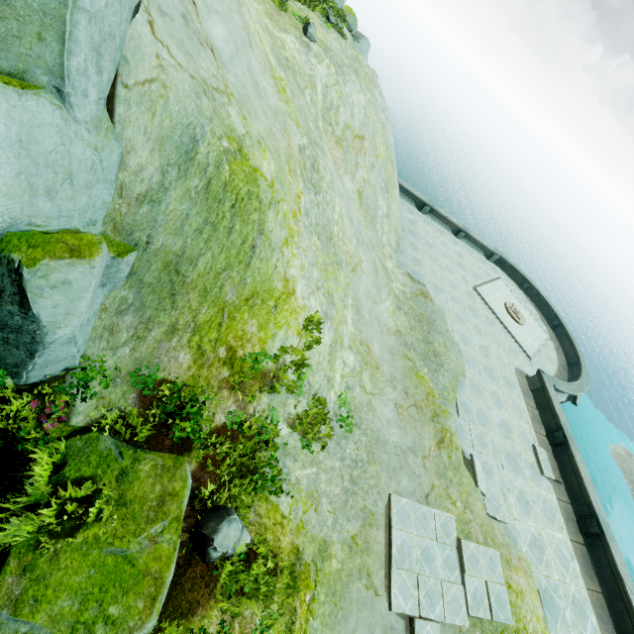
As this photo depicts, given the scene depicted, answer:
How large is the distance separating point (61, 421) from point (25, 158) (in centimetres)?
423

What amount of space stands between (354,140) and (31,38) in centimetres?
1229

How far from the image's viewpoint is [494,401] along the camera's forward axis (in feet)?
49.7

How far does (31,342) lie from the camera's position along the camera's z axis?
14.5ft

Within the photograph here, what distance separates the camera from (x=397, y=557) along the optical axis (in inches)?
306

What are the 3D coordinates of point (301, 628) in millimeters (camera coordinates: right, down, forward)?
(-286, 5812, 5914)

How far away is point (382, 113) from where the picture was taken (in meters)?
17.3

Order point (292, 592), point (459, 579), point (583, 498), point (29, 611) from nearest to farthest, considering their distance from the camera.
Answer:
1. point (29, 611)
2. point (292, 592)
3. point (459, 579)
4. point (583, 498)

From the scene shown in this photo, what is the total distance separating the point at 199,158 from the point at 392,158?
16.1 metres

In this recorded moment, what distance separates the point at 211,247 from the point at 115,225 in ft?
4.84

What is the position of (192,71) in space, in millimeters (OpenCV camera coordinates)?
(-1869, -3686, 4766)

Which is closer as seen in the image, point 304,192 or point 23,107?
point 23,107

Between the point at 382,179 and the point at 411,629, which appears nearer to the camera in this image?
the point at 411,629

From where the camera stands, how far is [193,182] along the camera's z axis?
5086mm

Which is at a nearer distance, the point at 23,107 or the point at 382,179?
the point at 23,107

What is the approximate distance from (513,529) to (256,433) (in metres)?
10.5

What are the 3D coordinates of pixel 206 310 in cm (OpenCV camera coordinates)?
(-215, -13, 617)

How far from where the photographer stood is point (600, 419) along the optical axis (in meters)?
46.9

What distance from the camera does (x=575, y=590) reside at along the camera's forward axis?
1121 cm

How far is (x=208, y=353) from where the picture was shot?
21.3 feet

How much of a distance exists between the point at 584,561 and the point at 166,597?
15674 millimetres

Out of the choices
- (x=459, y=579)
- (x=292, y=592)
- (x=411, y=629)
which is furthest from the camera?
(x=459, y=579)

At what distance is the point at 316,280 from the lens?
334 inches
